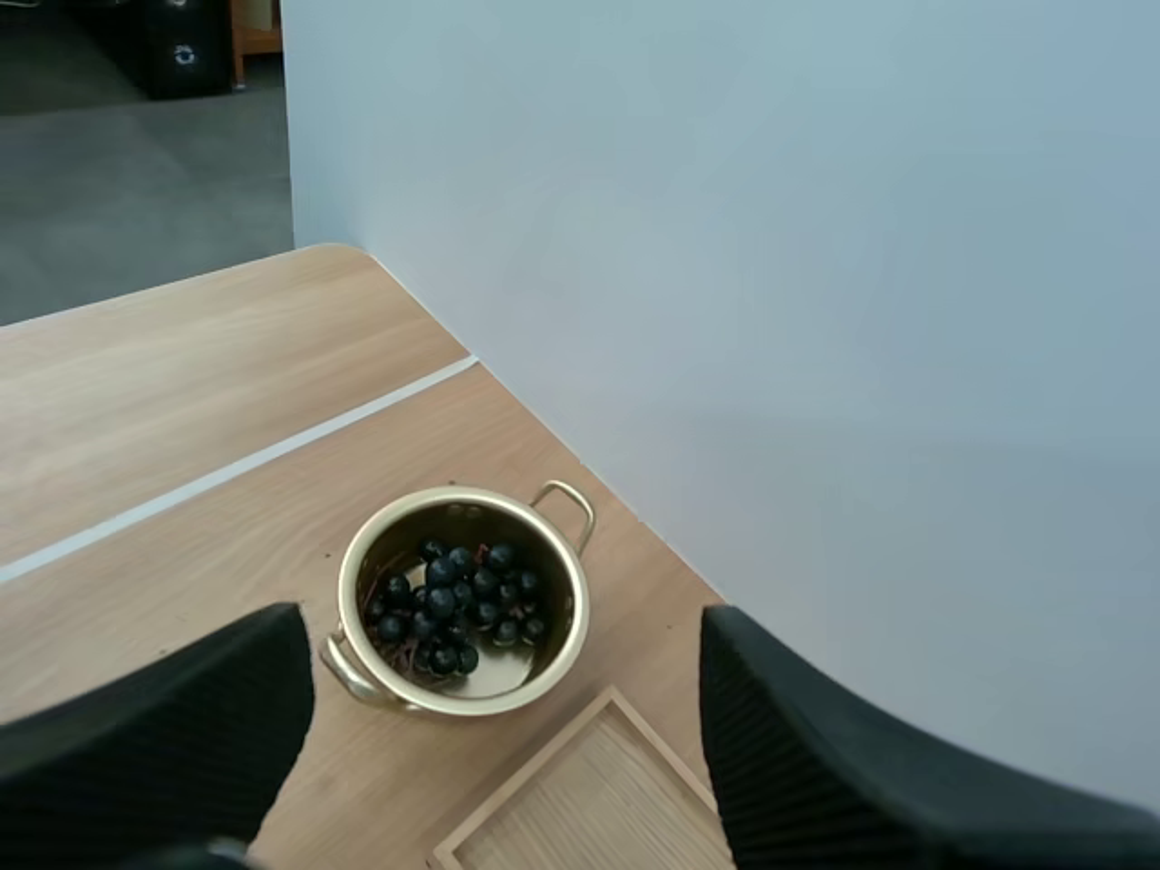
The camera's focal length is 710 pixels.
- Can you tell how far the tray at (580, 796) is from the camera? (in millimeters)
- 461 millimeters
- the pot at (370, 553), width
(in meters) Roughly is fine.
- 0.17 meters
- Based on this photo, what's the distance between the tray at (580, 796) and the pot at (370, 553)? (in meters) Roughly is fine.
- 0.21 meters
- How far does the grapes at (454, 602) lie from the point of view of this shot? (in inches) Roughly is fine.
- 18 inches
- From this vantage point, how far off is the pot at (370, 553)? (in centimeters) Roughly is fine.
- 47 centimeters
